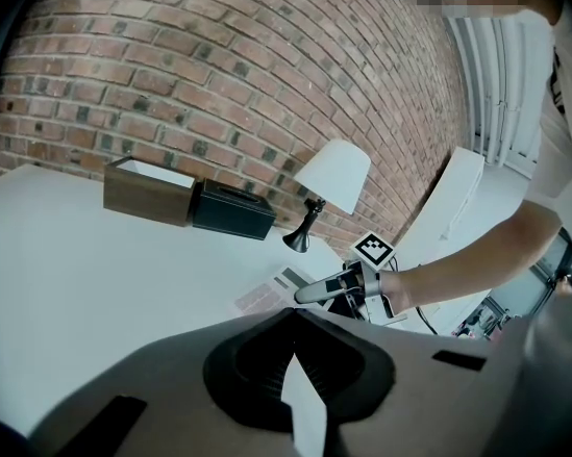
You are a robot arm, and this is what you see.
Report the point-to-point distance between pixel (195,175) and pixel (205,214). Use metres.
Answer:
0.147 meters
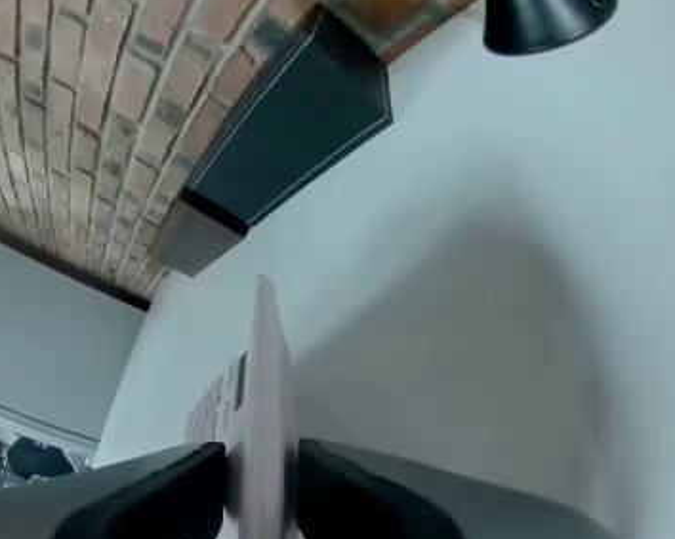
Report the point-to-point distance between pixel (252,284) and pixel (46,126). Use metres.
Answer:
0.501 meters
